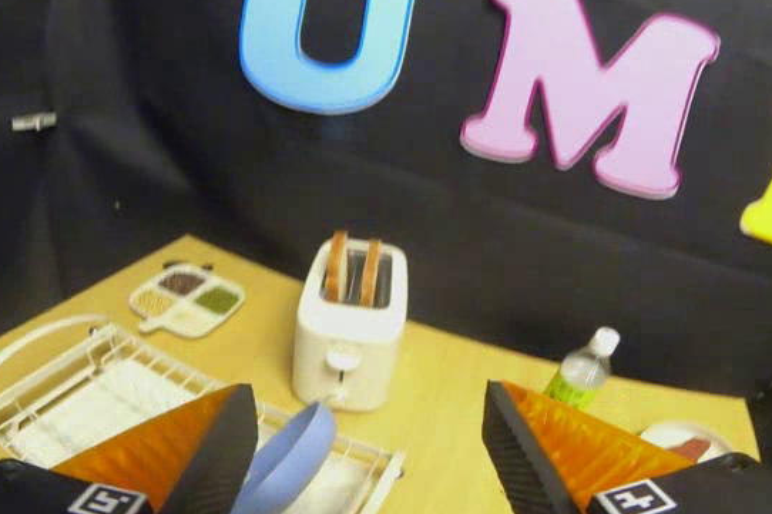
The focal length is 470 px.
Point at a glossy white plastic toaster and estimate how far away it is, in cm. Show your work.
Location: (346, 342)
Edge pixels: (297, 310), (402, 335)
Span in pixels = √((402 − 297)² + (335 − 310)²) = 108 px
Actual span ≈ 11.8 cm
Distance from the camera = focal length × actual span / span in pixels = 470 × 11.8 / 108 = 51.4 cm
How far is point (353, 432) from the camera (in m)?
0.507
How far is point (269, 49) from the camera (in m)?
0.731
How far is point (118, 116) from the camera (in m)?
0.859
